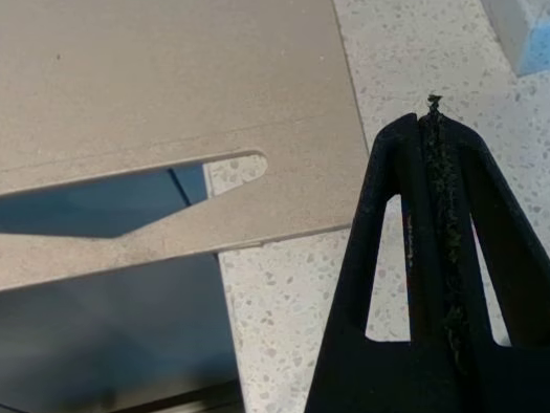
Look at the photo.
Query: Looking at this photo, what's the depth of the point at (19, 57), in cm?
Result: Approximately 37.9 centimeters
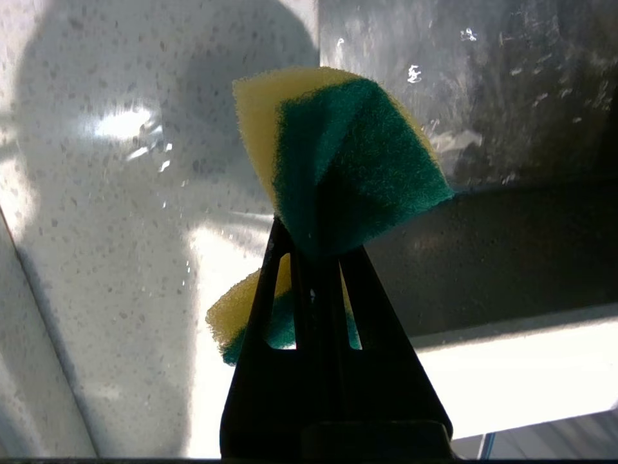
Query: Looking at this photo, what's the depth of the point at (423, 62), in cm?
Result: Approximately 42.7 centimeters
